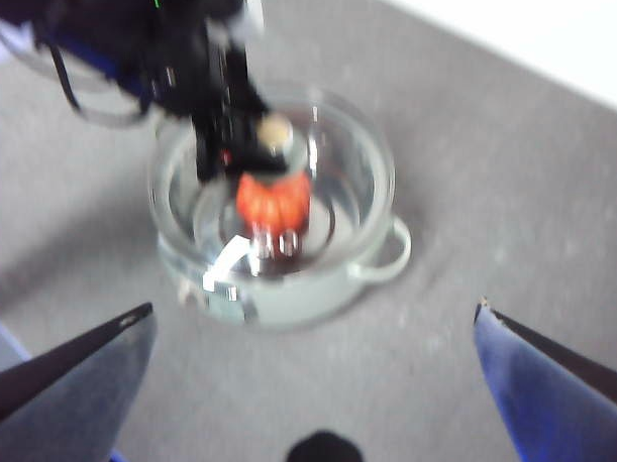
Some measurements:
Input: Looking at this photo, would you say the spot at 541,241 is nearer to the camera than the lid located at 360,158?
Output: no
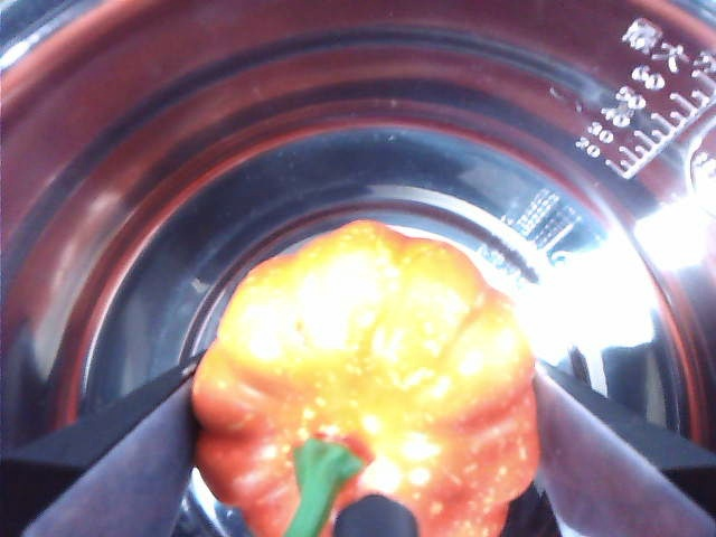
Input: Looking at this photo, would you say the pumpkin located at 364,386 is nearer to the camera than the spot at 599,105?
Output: yes
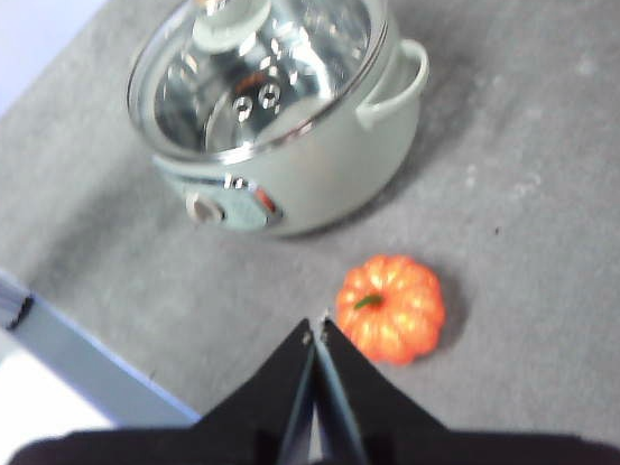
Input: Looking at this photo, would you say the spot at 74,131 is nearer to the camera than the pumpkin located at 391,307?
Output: no
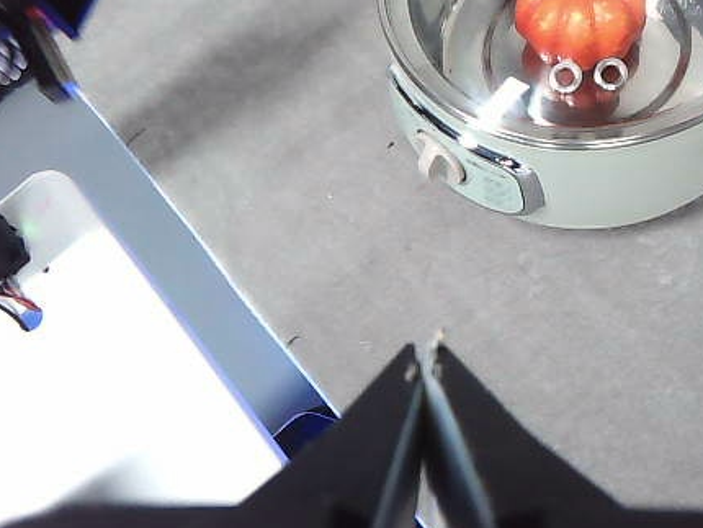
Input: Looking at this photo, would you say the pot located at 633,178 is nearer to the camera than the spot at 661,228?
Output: yes
